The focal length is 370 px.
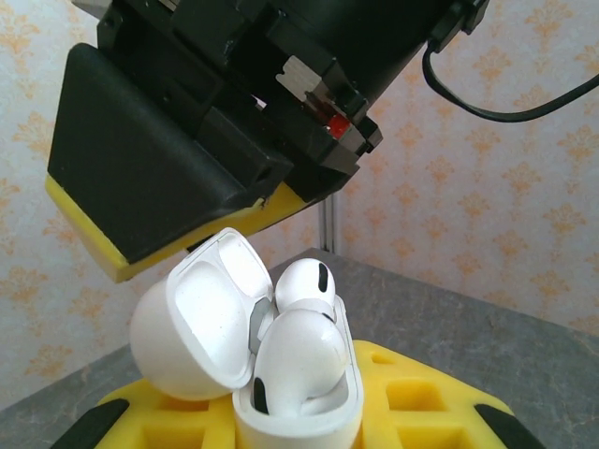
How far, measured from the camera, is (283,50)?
8.2 cm

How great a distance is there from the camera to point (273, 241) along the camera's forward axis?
2.720ft

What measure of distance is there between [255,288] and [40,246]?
529mm

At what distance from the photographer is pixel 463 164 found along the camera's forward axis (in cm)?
68.4

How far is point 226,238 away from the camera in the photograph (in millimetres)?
88

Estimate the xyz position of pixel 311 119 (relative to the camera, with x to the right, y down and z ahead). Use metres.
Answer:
(0.004, -0.029, 0.101)

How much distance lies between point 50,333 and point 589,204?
83.3 cm

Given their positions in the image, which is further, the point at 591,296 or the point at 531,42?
the point at 591,296

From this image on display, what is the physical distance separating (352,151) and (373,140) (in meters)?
0.03

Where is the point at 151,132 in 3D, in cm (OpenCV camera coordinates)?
(-3.4, -2.2, 8.7)

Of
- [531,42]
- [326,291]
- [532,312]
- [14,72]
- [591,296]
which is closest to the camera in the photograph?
[326,291]

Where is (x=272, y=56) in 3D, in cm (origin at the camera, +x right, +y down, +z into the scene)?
(-0.5, -4.2, 9.1)

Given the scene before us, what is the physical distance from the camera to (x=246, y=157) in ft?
0.29

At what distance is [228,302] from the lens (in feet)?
0.22

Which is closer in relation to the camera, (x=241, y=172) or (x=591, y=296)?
(x=241, y=172)

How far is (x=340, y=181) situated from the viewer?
0.499 feet

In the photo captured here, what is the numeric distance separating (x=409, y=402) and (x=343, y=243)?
882 mm

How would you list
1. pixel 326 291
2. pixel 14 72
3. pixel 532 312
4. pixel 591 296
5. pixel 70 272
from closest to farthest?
pixel 326 291
pixel 14 72
pixel 70 272
pixel 591 296
pixel 532 312

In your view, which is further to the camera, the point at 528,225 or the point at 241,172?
the point at 528,225

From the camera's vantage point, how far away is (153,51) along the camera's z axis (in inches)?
3.78

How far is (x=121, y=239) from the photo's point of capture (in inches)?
3.73

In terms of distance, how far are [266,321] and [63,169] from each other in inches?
2.78

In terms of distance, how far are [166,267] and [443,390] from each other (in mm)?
629
